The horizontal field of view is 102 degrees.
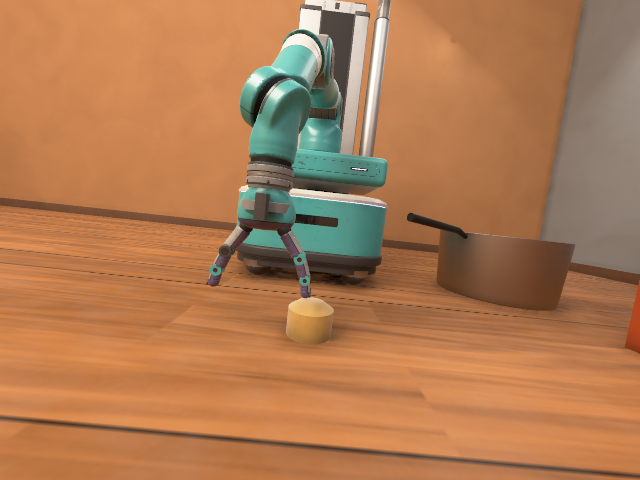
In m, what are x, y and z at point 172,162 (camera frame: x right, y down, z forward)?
(-1.131, -0.594, 1.991)

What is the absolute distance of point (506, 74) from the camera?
1.961 metres

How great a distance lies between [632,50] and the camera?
1569mm

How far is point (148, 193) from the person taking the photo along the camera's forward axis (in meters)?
2.009

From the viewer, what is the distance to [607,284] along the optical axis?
1314 mm

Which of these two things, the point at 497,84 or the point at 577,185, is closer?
the point at 577,185

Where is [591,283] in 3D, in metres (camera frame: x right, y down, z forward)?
(1.344, 0.215, 1.286)

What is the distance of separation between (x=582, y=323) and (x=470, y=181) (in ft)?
5.465

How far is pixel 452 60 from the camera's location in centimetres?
194.8

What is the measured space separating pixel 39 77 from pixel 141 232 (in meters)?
1.748

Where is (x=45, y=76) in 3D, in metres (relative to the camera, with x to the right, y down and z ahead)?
(-2.036, -1.212, 1.926)

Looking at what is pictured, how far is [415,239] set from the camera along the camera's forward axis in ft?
6.771

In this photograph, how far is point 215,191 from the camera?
6.606 ft

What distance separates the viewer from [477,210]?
2.049 m

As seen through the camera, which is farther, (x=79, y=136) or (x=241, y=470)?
(x=79, y=136)

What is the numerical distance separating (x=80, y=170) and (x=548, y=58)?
364.9cm

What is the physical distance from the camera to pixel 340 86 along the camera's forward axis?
96.1cm

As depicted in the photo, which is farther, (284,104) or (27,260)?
(27,260)

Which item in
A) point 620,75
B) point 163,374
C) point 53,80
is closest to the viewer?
point 163,374

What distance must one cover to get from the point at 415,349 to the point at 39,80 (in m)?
3.023

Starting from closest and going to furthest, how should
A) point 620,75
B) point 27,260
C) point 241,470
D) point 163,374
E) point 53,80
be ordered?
point 241,470
point 163,374
point 27,260
point 620,75
point 53,80

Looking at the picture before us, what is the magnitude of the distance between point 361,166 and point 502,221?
6.232ft

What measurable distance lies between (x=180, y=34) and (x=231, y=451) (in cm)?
258.1
